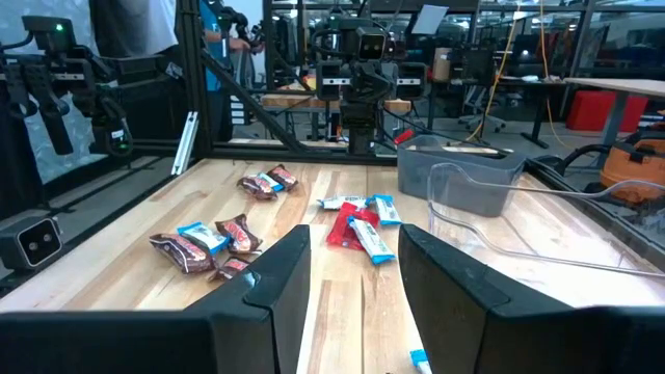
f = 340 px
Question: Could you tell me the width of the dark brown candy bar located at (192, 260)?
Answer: Around 28 mm

